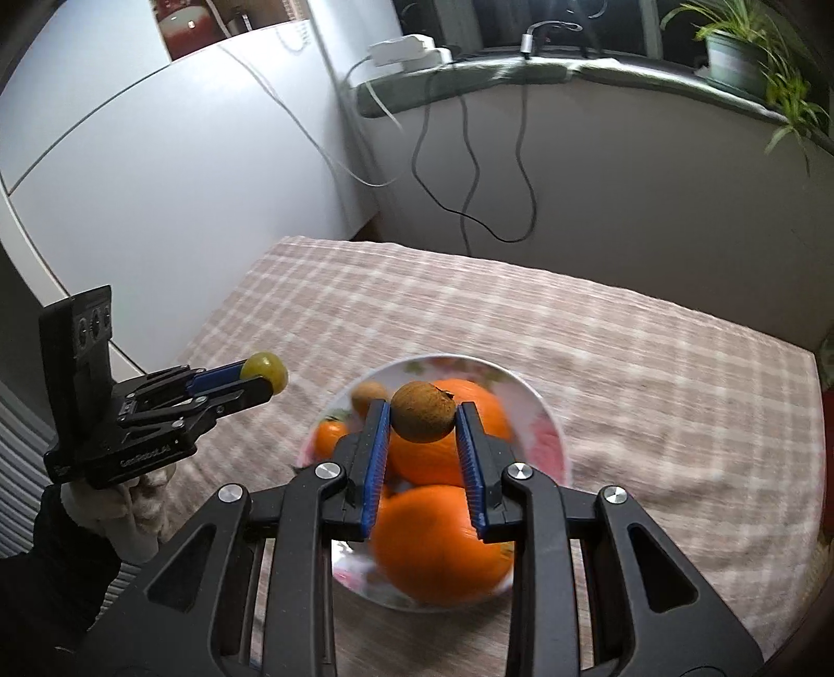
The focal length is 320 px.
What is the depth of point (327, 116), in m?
0.544
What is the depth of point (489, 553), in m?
0.109
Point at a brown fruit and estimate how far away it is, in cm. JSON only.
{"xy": [422, 412], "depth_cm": 12.2}
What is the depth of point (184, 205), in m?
0.371
